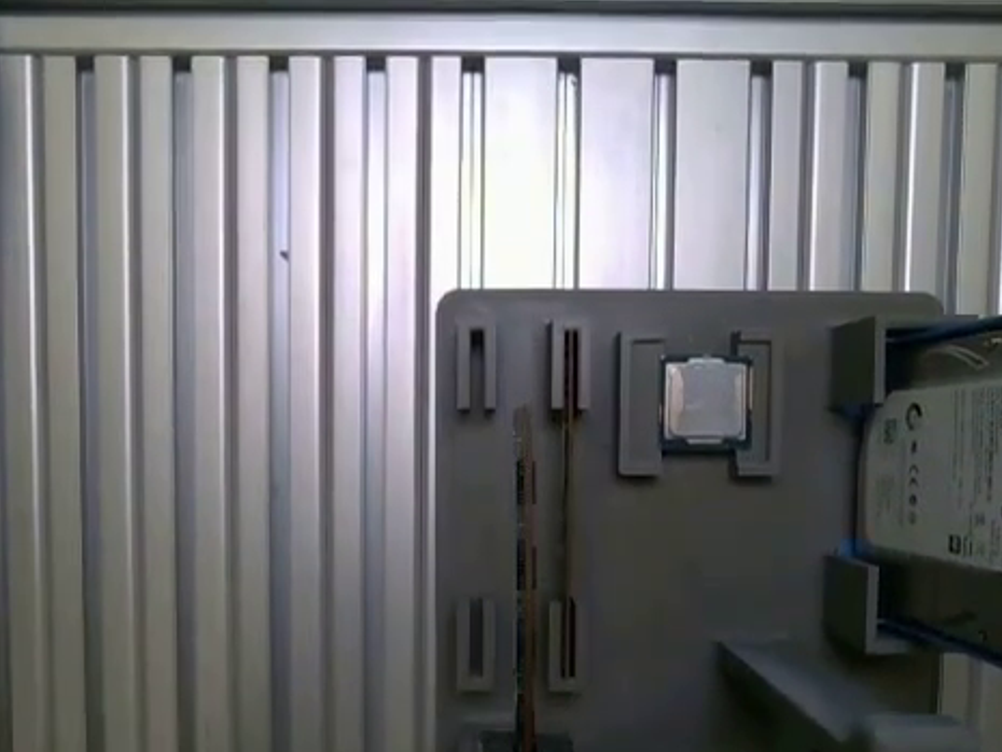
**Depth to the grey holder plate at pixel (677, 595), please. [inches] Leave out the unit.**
13.7

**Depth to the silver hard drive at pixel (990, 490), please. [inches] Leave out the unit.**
10.2

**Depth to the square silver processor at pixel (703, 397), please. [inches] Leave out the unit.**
13.1

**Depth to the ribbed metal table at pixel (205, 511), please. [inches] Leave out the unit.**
13.8

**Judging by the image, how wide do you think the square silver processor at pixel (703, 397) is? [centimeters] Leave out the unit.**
3.3

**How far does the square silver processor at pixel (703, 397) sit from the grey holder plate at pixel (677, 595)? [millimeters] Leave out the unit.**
81

